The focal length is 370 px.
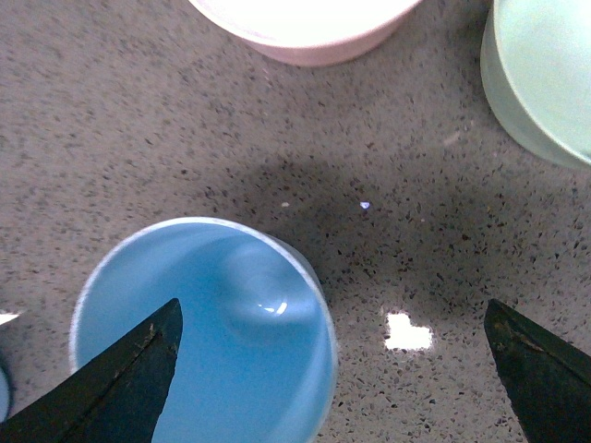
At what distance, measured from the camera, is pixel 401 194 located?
0.170 m

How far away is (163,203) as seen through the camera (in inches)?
7.29

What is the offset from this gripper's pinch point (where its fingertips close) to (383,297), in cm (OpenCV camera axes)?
(3.3, 1.1, 7.1)

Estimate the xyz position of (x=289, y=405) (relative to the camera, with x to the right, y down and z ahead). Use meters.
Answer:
(-0.002, 0.063, 0.128)

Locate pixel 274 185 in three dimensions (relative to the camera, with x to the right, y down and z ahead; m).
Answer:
(-0.010, -0.020, 0.178)

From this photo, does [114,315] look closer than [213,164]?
Yes

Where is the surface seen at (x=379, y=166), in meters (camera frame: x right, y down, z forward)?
(0.039, -0.028, 0.171)

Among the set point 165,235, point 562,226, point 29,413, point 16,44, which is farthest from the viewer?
point 16,44

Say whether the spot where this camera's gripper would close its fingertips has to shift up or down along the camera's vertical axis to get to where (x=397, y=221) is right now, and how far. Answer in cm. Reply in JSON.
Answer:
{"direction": "up", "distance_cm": 2.5}

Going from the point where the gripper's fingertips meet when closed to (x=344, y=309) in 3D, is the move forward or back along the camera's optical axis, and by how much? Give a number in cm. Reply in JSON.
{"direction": "forward", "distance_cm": 7.4}

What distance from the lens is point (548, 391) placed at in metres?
0.078

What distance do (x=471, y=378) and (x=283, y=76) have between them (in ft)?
0.547

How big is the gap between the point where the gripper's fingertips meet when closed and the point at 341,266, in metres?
0.075

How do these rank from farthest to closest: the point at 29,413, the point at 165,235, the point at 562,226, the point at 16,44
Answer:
the point at 16,44, the point at 562,226, the point at 165,235, the point at 29,413

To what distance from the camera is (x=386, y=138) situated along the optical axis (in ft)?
0.560

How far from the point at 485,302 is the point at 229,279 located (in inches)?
4.71

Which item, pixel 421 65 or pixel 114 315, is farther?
pixel 421 65

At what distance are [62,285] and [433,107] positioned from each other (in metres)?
0.208

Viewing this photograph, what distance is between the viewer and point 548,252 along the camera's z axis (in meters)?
0.162

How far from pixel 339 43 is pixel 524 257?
122 millimetres

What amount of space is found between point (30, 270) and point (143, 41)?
136 millimetres

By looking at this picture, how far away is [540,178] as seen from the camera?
0.162 meters

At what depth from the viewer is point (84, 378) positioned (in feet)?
0.226

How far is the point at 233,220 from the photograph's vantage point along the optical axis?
181 millimetres

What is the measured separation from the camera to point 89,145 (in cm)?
19.0

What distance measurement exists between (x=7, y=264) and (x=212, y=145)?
13.2cm

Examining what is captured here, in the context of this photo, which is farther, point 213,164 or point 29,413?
point 213,164
